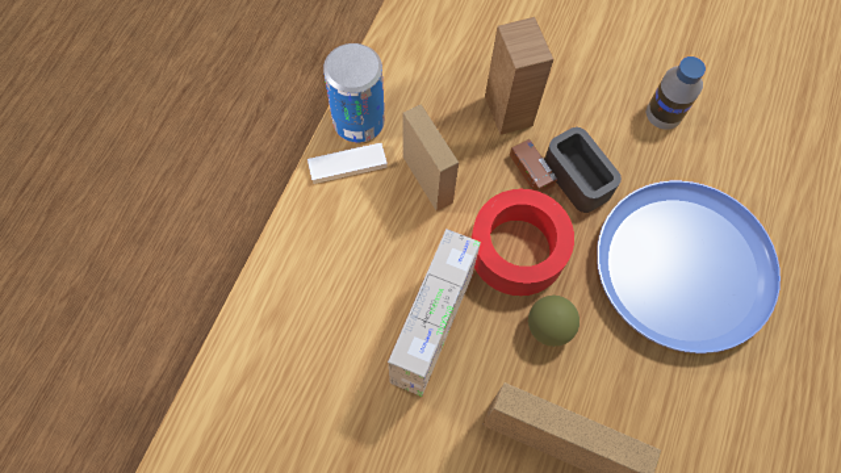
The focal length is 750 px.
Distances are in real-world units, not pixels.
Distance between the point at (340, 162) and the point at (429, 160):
0.139 m
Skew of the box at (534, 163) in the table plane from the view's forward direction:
32°
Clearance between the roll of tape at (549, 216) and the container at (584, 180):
0.034 m
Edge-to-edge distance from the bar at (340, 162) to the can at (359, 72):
0.010 m
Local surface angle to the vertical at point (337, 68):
90°
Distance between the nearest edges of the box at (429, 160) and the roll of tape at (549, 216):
0.039 m
